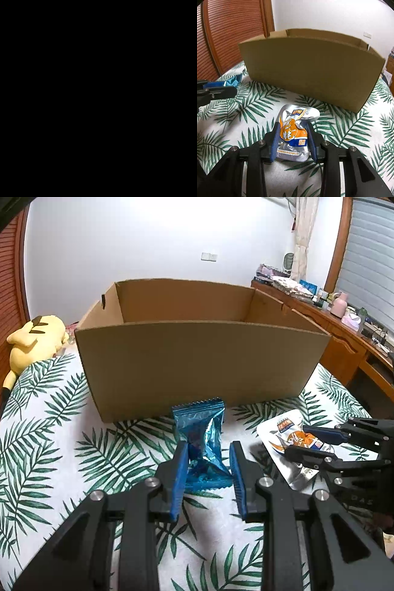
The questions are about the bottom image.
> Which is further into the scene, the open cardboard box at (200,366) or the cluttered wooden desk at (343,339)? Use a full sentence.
Of the open cardboard box at (200,366) and the cluttered wooden desk at (343,339), the one with the larger depth is the cluttered wooden desk.
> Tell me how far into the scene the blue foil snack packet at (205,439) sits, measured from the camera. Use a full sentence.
The estimated depth of the blue foil snack packet at (205,439) from the camera is 4.5 in.
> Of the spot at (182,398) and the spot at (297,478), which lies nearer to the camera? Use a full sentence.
Between the spot at (182,398) and the spot at (297,478), the one that comes first in depth is the spot at (297,478).
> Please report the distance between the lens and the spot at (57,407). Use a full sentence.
The range from the camera to the spot at (57,407) is 8.4 in.
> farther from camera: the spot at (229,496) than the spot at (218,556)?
yes
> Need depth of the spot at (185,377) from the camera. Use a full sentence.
The z-distance from the camera to the spot at (185,377) is 7.6 in.
